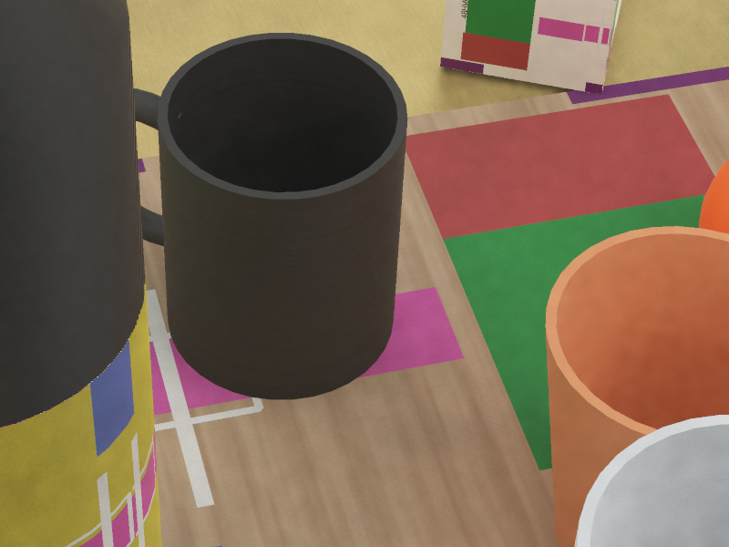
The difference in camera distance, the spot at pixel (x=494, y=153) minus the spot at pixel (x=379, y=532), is 119 mm.
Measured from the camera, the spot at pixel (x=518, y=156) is 726 mm away.
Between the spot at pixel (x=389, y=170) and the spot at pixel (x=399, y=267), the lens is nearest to the spot at pixel (x=389, y=170).
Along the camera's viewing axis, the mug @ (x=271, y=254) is 595 mm out.
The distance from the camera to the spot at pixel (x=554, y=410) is 558 mm.
